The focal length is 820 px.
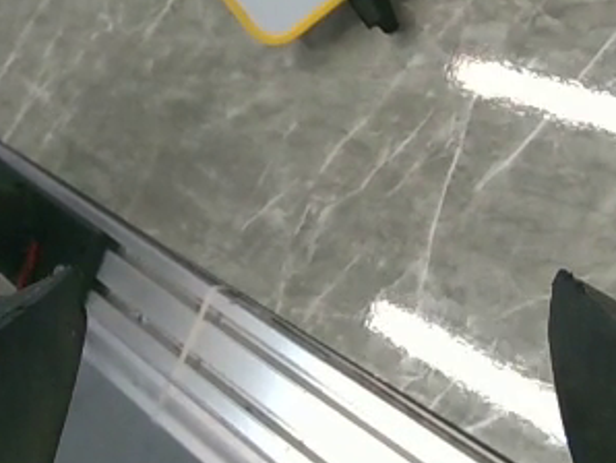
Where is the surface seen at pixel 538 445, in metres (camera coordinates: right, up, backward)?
(0.098, -0.091, -0.347)

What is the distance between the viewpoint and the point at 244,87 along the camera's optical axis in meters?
0.498

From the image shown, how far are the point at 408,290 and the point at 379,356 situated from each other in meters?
0.036

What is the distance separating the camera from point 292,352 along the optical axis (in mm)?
440

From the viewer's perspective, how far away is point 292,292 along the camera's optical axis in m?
0.448

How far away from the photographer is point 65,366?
0.145 metres

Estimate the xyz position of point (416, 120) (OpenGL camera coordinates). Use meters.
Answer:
(0.056, 0.057, -0.413)

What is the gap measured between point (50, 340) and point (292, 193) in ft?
1.070

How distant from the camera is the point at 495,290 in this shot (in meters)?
0.371

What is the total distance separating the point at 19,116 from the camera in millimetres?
664

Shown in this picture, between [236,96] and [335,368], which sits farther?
[236,96]

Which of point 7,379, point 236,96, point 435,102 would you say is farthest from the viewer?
point 236,96

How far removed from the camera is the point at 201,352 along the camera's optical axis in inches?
19.04

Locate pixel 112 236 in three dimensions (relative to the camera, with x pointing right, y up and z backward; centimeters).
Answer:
(-13.1, -0.3, -55.5)

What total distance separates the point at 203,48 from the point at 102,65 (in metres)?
0.109

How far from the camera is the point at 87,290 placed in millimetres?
560

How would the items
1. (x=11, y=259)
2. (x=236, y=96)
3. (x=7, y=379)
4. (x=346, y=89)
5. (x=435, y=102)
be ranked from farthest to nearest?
(x=11, y=259)
(x=236, y=96)
(x=346, y=89)
(x=435, y=102)
(x=7, y=379)

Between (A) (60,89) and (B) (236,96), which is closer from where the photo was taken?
(B) (236,96)

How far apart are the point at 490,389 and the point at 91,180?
0.339 meters

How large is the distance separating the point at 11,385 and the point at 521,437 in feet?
0.905

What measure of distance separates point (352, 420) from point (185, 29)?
28.7 centimetres

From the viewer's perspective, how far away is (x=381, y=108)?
1.405ft

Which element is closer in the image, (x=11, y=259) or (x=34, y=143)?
(x=11, y=259)
